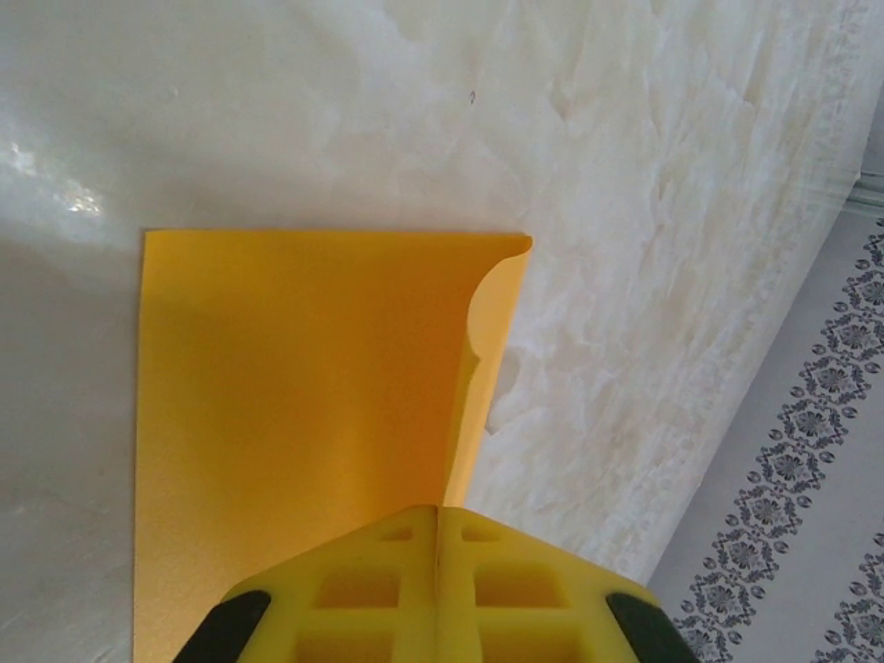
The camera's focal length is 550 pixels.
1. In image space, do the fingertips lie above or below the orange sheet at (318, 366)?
below
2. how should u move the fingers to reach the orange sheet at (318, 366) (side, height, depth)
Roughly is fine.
left by 2 centimetres, up by 2 centimetres, forward by 2 centimetres
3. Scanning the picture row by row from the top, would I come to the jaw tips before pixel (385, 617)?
yes
